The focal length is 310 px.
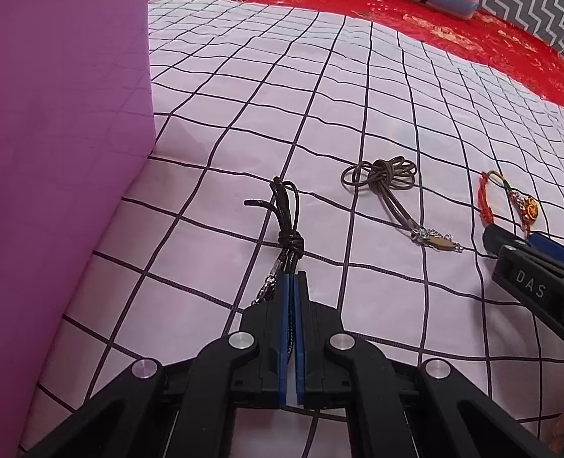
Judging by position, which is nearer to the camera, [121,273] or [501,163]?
[121,273]

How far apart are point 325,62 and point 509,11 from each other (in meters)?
1.551

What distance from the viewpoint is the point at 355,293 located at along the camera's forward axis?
0.488 feet

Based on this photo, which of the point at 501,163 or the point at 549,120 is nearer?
the point at 501,163

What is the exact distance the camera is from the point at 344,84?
27.0 centimetres

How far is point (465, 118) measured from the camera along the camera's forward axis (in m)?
0.274

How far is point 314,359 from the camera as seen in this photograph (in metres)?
0.077

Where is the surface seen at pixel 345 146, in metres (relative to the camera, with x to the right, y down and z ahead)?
(0.046, -0.059, 0.213)

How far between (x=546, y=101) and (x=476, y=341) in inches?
22.92

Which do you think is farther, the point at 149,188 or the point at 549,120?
the point at 549,120

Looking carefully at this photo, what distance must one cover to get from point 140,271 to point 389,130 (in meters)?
0.210

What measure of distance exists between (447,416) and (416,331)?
96 mm

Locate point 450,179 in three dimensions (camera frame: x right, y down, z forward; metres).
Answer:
(0.129, -0.036, 0.209)

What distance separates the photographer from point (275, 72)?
0.878ft

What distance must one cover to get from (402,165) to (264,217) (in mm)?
109

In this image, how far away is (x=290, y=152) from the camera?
20.0 cm

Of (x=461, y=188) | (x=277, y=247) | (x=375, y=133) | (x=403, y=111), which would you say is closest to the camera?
(x=277, y=247)

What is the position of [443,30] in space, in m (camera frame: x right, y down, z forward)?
(0.393, -0.475, 0.558)

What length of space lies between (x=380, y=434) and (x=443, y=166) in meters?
0.219

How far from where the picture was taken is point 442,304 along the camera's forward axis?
150mm

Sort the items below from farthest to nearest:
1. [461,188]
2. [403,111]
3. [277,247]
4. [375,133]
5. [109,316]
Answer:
[403,111] > [375,133] > [461,188] > [277,247] > [109,316]

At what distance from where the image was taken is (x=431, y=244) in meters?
0.172

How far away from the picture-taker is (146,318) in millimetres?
128
